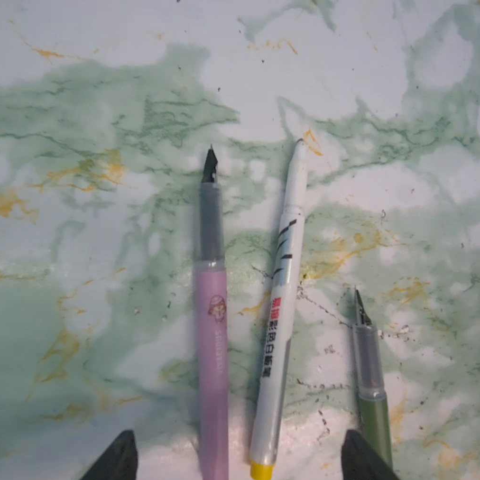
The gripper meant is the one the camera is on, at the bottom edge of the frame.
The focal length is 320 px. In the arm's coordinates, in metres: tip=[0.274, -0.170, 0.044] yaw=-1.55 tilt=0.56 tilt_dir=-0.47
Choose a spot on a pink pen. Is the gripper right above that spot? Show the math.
Pink pen: at (214, 345)
Where the gripper would land: (214, 409)
Error right in the picture ≈ -0.001 m
Error up in the picture ≈ 0.023 m
Picture right, in the arm's axes = (cos(yaw), sin(yaw)) = (cos(-1.55), sin(-1.55)) = (0.021, -1.000)
Picture up, in the arm's axes = (-sin(yaw), cos(yaw)) = (1.000, 0.021)
Move = error right × picture right + error up × picture up = -0.001 × (0.021, -1.000) + 0.023 × (1.000, 0.021) = (0.023, 0.001) m
Goal = tip + move = (0.274, -0.170) + (0.023, 0.001) = (0.297, -0.169) m
Distance to move = √(0.023² + 0.001²) = 0.023 m
Lined up (within 0.02 m)? 0.023 ≥ 0.02, so no
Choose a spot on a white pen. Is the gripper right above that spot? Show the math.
White pen: at (278, 316)
Where the gripper would land: (214, 409)
Error right in the picture ≈ 0.026 m
Error up in the picture ≈ 0.031 m
Picture right, in the arm's axes = (cos(yaw), sin(yaw)) = (cos(-1.55), sin(-1.55)) = (0.021, -1.000)
Picture up, in the arm's axes = (-sin(yaw), cos(yaw)) = (1.000, 0.021)
Move = error right × picture right + error up × picture up = 0.026 × (0.021, -1.000) + 0.031 × (1.000, 0.021) = (0.032, -0.025) m
Goal = tip + move = (0.274, -0.170) + (0.032, -0.025) = (0.306, -0.195) m
Distance to move = √(0.032² + (-0.025)²) = 0.041 m
Lined up (within 0.02 m)? 0.041 ≥ 0.02, so no
